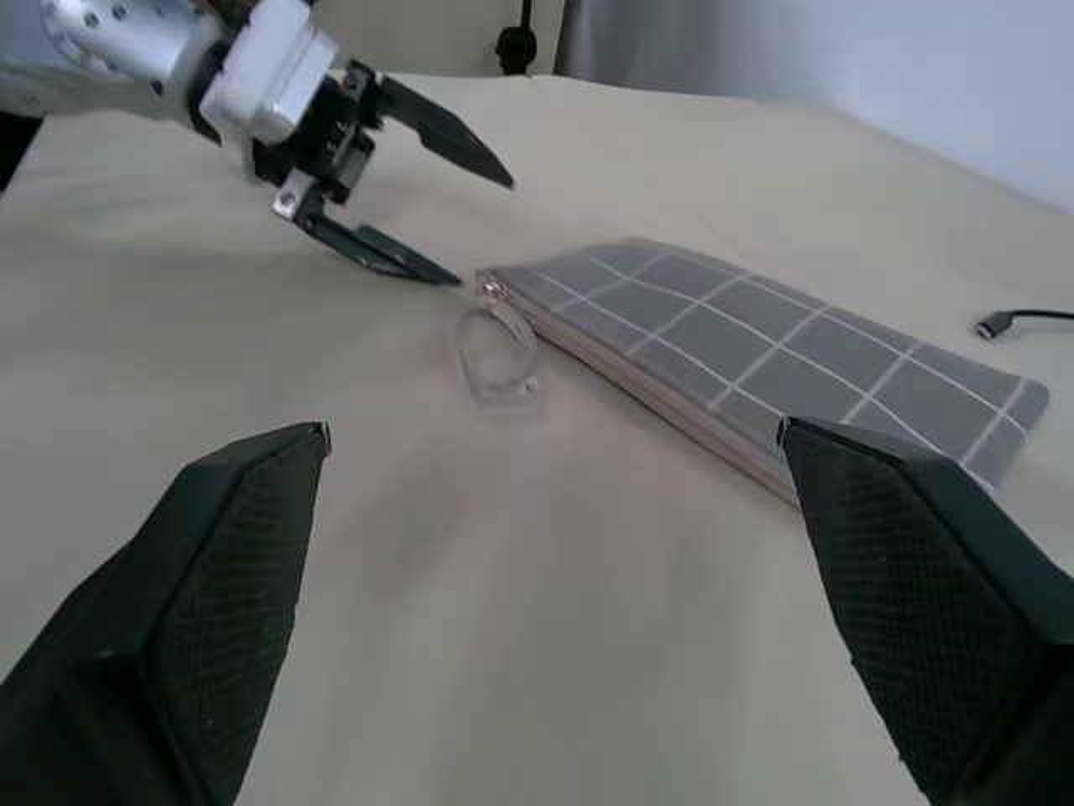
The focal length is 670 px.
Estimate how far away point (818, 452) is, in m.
0.094
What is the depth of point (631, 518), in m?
0.231
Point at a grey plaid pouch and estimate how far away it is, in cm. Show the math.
Pixel: (717, 345)
Edge pixels: (482, 274), (1000, 475)
Span in pixels = sqrt((1000 - 482)^2 + (475 - 274)^2) = 556 px
Actual span ≈ 23.8 cm
Depth = focal length * actual span / span in pixels = 670 * 23.8 / 556 = 28.7 cm
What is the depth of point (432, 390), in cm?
28.1
